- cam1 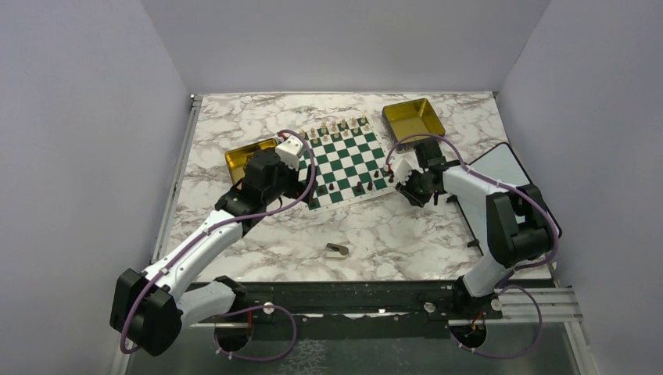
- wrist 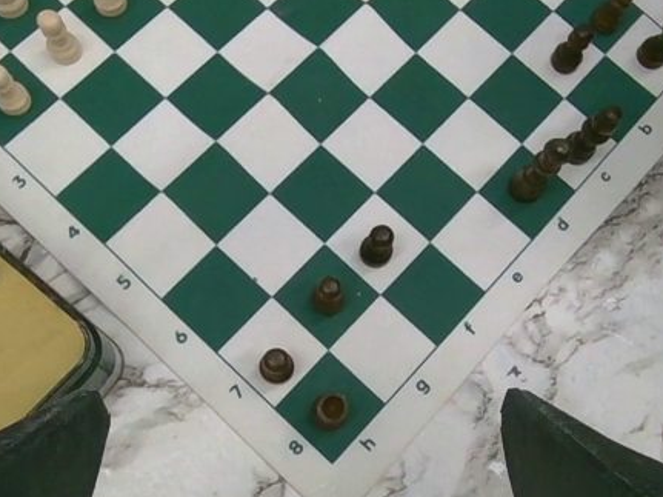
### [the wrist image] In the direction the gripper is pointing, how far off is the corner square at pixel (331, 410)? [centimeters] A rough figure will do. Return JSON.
{"estimate_cm": 8}

